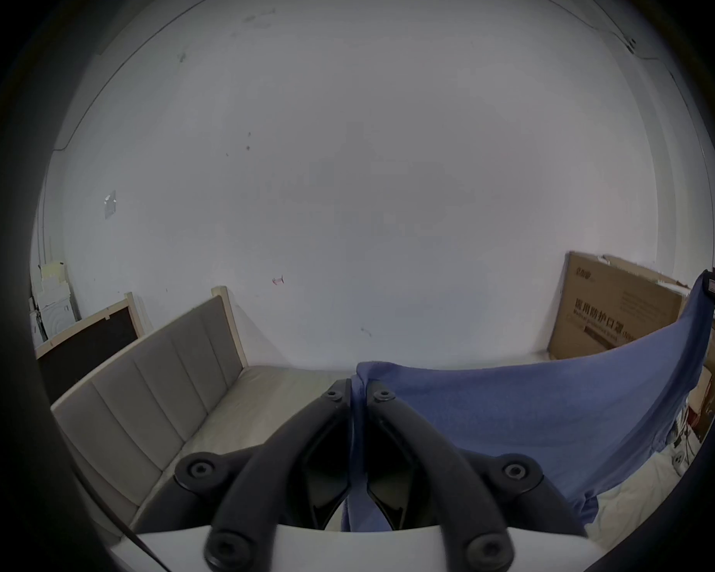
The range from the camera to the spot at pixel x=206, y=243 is 0.803 m.
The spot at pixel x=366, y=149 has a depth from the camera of 0.661 m.
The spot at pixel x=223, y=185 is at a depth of 0.729 m.
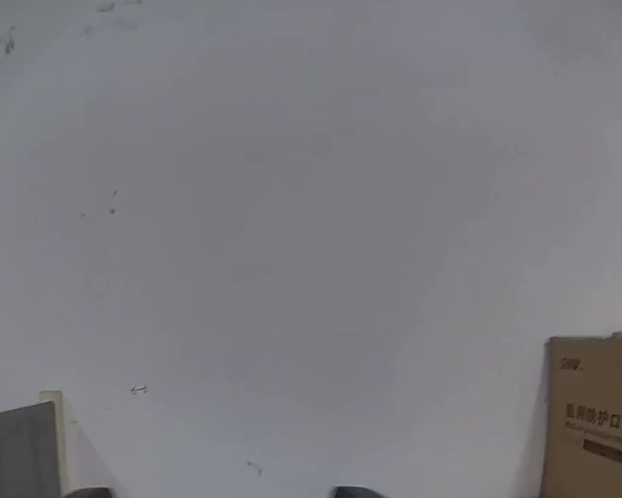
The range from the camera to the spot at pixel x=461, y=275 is 1.168 m.
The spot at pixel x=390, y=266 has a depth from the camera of 1.158 m.
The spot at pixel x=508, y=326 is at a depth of 1.147 m.
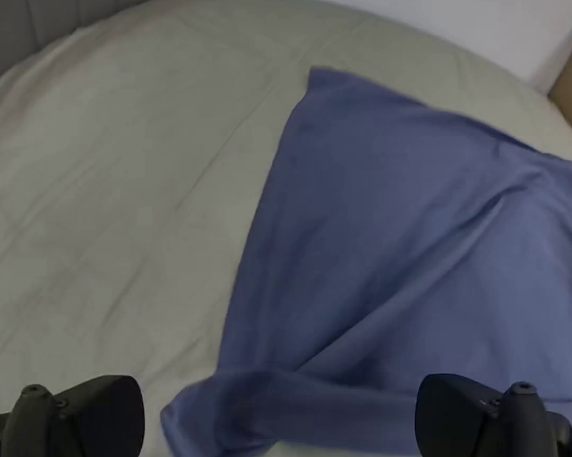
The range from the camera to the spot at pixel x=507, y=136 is 0.371 m.
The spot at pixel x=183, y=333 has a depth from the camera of 0.164 m.
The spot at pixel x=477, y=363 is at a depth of 0.174 m.
